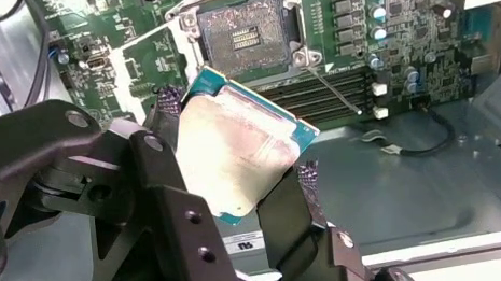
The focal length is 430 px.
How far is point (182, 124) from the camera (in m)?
0.138
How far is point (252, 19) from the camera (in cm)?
29.7
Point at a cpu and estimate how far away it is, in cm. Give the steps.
Position in the image: (225, 166)
Edges: (179, 120), (280, 180)
Apparent size = √((280 − 179)² + (180 − 120)²) = 117 px
Physical size ≈ 4.1 cm
Distance = focal length × physical size ÷ apparent size = 430 × 4.1 ÷ 117 = 15.1 cm
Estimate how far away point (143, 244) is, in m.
0.089
